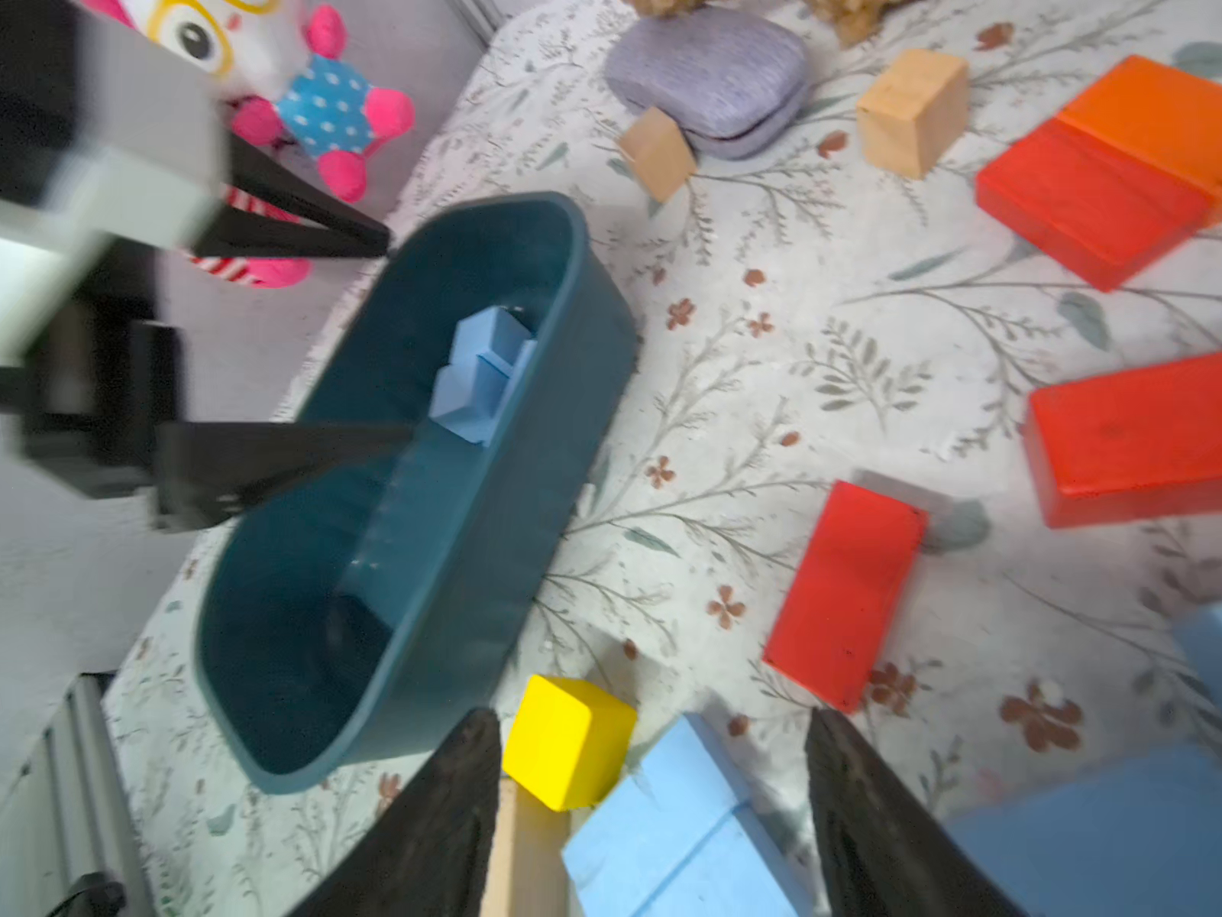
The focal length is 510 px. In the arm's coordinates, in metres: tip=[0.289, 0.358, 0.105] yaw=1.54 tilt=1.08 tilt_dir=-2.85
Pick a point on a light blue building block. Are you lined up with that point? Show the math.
Light blue building block: at (733, 880)
Where the gripper would land if lowered straight down: (798, 752)
Gap right in the picture ≈ -0.018 m
Gap up in the picture ≈ -0.030 m
Picture right, in the arm's axes = (cos(yaw), sin(yaw)) = (cos(1.54), sin(1.54)) = (0.031, 1.000)
Picture up, in the arm's axes = (-sin(yaw), cos(yaw)) = (-1.000, 0.031)
Move = gap right × picture right + gap up × picture up = -0.018 × (0.031, 1.000) + (-0.030) × (-1.000, 0.031) = (0.029, -0.019) m
Goal = tip + move = (0.289, 0.358) + (0.029, -0.019) = (0.318, 0.339) m
Length of the move = √(0.029² + (-0.019)²) = 0.035 m
Lined up (within 0.02 m)? 0.035 ≥ 0.02, so no
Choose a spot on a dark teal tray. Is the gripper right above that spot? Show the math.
Dark teal tray: at (377, 578)
Where the gripper would land if lowered straight down: (798, 752)
Gap right in the picture ≈ -0.231 m
Gap up in the picture ≈ 0.082 m
Picture right, in the arm's axes = (cos(yaw), sin(yaw)) = (cos(1.54), sin(1.54)) = (0.031, 1.000)
Picture up, in the arm's axes = (-sin(yaw), cos(yaw)) = (-1.000, 0.031)
Move = gap right × picture right + gap up × picture up = -0.231 × (0.031, 1.000) + 0.082 × (-1.000, 0.031) = (-0.089, -0.228) m
Goal = tip + move = (0.289, 0.358) + (-0.089, -0.228) = (0.200, 0.130) m
Length of the move = √((-0.089)² + (-0.228)²) = 0.245 m
Lined up (within 0.02 m)? 0.245 ≥ 0.02, so no
